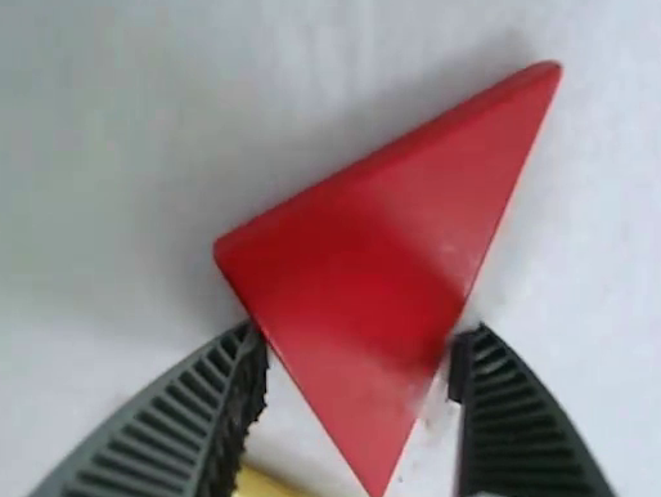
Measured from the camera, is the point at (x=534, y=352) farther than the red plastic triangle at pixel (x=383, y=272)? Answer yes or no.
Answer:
yes
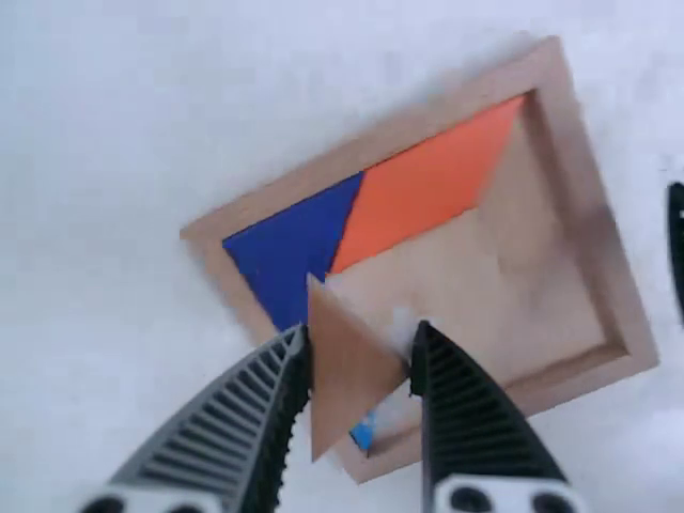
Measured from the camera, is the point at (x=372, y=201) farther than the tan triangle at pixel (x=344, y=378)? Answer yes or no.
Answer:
yes
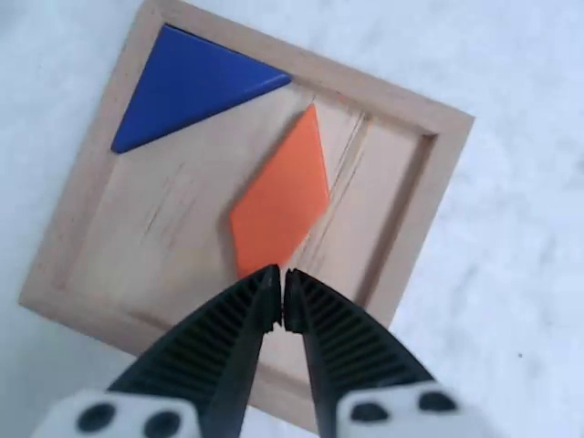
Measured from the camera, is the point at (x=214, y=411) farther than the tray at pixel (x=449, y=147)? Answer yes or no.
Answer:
no
